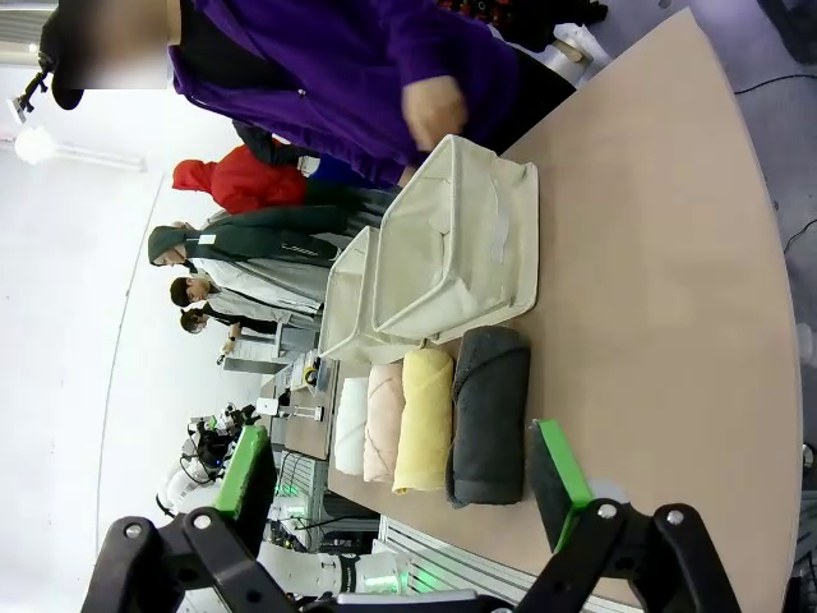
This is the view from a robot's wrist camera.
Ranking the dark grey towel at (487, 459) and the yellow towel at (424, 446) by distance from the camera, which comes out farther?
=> yellow towel
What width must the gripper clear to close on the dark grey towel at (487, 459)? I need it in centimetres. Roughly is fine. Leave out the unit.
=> 8
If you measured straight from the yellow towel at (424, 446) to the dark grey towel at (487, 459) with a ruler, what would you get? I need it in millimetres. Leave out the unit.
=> 171
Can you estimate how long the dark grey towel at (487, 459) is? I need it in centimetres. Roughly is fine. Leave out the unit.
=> 20
